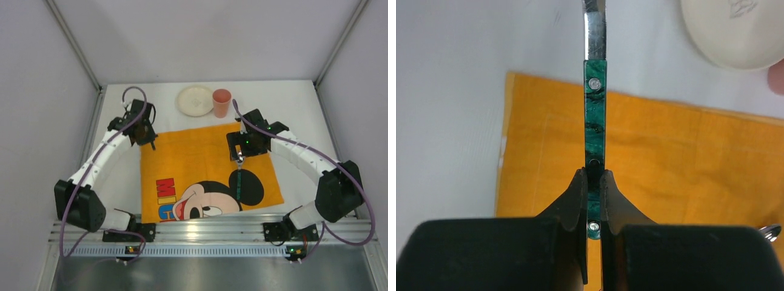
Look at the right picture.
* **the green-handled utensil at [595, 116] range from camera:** 11.9 centimetres
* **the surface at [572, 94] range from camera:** 31.4 centimetres
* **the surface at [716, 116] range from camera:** 34.9 centimetres
